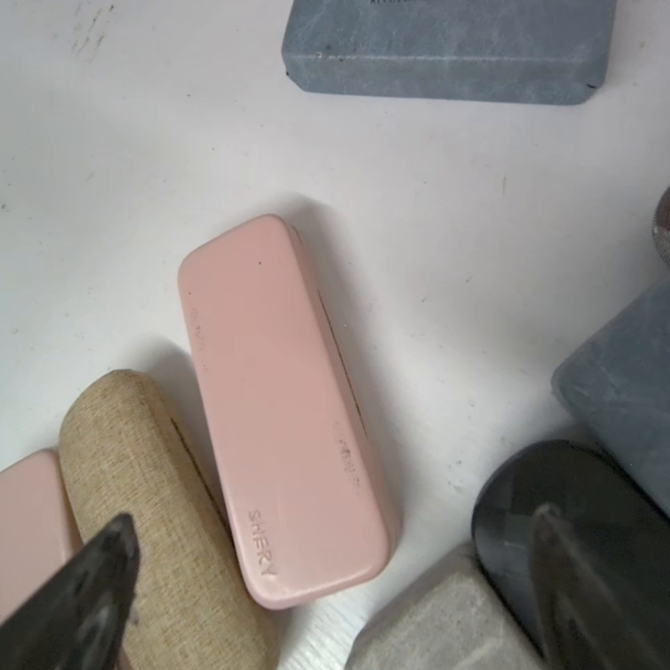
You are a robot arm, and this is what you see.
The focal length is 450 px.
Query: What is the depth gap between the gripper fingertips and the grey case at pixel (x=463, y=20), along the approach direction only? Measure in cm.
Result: 17.9 centimeters
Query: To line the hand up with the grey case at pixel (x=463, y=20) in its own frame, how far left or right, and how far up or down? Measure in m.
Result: Right by 0.066 meters and up by 0.098 meters
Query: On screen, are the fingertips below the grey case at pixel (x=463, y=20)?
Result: Yes
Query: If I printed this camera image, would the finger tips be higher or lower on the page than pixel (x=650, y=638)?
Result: Higher
